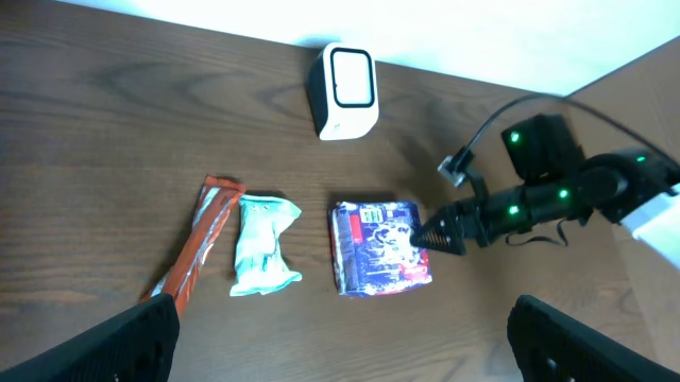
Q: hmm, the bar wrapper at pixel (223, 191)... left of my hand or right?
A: Relative to my fingers, the bar wrapper at pixel (223, 191) is on my left.
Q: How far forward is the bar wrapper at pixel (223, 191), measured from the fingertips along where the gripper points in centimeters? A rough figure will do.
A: For the fingertips to be even with the bar wrapper at pixel (223, 191), the arm must advance 30 cm.
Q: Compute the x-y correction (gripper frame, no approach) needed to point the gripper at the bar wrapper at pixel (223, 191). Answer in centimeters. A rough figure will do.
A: The alignment correction needed for the bar wrapper at pixel (223, 191) in gripper coordinates is 14 cm left and 11 cm down.
